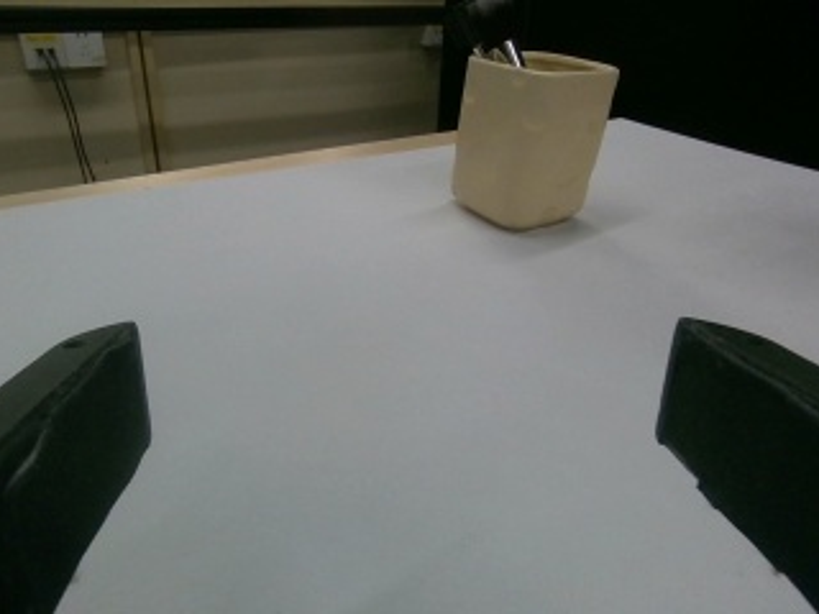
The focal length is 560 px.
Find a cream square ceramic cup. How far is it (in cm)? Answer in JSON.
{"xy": [533, 108], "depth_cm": 35.0}
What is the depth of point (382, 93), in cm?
176.5
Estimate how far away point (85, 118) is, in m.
1.347
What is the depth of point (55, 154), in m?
1.341
